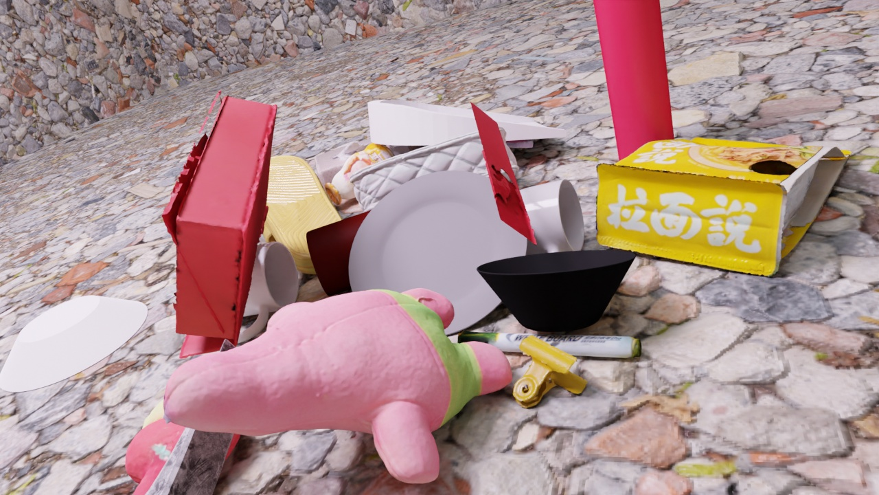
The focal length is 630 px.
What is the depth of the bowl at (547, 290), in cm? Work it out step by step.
Endpoints: (477, 268), (635, 256)
Actual size ≈ 12.7 cm
Size in pixels = √((635 − 477)² + (268 − 256)²) = 158 px
Distance from the camera = focal length × actual size ÷ size in pixels = 630 × 12.7 ÷ 158 = 50.6 cm
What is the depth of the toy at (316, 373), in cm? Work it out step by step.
Endpoints: (165, 417), (510, 369)
Actual size ≈ 23.8 cm
Size in pixels = √((510 − 165)² + (417 − 369)²) = 348 px
Distance from the camera = focal length × actual size ÷ size in pixels = 630 × 23.8 ÷ 348 = 43.1 cm
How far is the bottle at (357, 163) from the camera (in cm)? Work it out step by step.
Endpoints: (385, 145), (333, 204)
Actual size ≈ 11.4 cm
Size in pixels = √((385 − 333)² + (204 − 145)²) = 79 px
Distance from the camera = focal length × actual size ÷ size in pixels = 630 × 11.4 ÷ 79 = 90.9 cm
